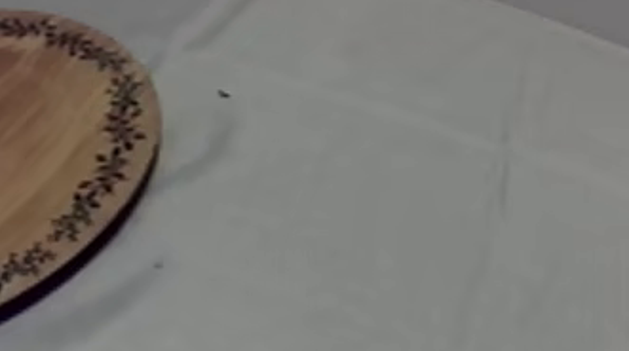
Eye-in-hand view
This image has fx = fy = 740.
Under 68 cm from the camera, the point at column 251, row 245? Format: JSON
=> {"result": true}
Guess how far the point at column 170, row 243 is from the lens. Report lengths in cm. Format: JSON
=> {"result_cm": 34}
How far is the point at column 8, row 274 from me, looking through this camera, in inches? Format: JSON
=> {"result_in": 12}
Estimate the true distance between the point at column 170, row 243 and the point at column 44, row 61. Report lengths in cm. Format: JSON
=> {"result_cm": 17}
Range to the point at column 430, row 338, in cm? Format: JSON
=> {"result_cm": 33}
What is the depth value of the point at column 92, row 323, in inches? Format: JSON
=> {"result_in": 12}
